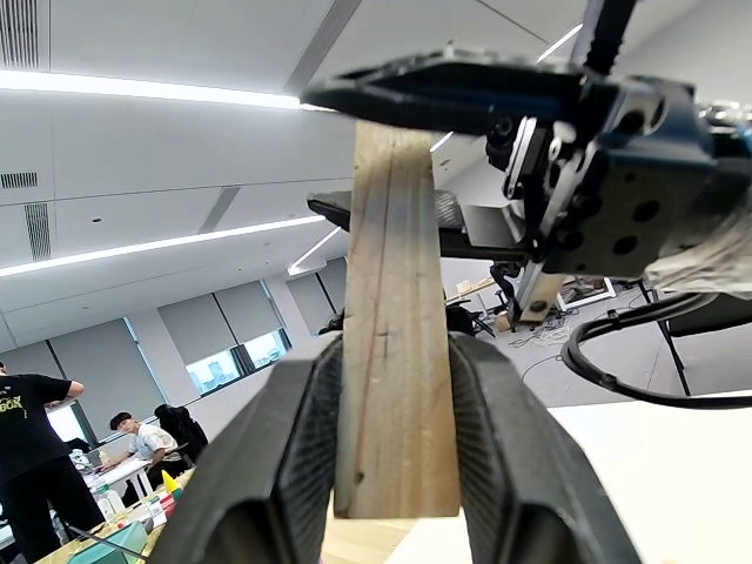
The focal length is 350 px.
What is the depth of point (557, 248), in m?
0.133
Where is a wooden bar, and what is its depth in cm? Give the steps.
Position in the image: (395, 234)
Edges: (396, 517), (416, 132)
Apparent size = √((416 − 396)² + (517 − 132)²) = 386 px
Real size ≈ 11.1 cm
Depth = focal length × real size ÷ apparent size = 350 × 11.1 ÷ 386 = 10.1 cm
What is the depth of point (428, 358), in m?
0.088
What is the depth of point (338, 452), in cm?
7.9
